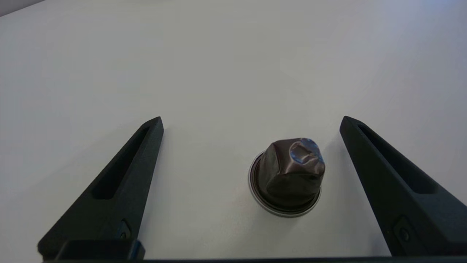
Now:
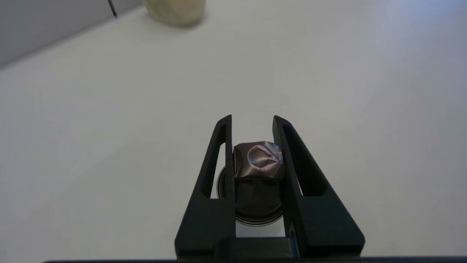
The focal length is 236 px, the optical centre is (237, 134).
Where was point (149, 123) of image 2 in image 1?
[137, 91]
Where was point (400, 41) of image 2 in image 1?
[418, 10]
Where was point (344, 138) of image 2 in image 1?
[358, 111]
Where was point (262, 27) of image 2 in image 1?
out of view
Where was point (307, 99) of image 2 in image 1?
[317, 69]
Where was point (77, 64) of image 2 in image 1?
[57, 27]
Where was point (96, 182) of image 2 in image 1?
[74, 155]
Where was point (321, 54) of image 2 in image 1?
[331, 22]
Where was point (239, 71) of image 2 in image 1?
[240, 38]
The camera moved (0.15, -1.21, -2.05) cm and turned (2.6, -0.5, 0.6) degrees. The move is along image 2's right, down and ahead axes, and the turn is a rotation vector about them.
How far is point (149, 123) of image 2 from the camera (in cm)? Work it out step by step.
In image 1: (137, 91)
Lens distortion: small
Corrected for the turn = (137, 91) rotated by (-2.6, 0.5, -0.6) degrees = (140, 103)
Disparity in y = 103 - 123 = -20 px
Pixels from centre = 103 - 134 = -31 px
Depth = (focal length * move down - pixels from centre * move ahead) / disparity = (236 * (-1.21) - (-31) * (-2.05)) / (-20) = (-285.56 - 63.55) / (-20) = -349.11 / (-20) = 17.5 cm
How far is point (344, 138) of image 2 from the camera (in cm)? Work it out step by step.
In image 1: (358, 111)
Lens distortion: small
Corrected for the turn = (358, 111) rotated by (-2.6, 0.5, -0.6) degrees = (360, 120)
Disparity in y = 120 - 138 = -18 px
Pixels from centre = 120 - 134 = -14 px
Depth = (focal length * move down - pixels from centre * move ahead) / disparity = (236 * (-1.21) - (-14) * (-2.05)) / (-18) = (-285.56 - 28.7) / (-18) = -314.26 / (-18) = 17.5 cm
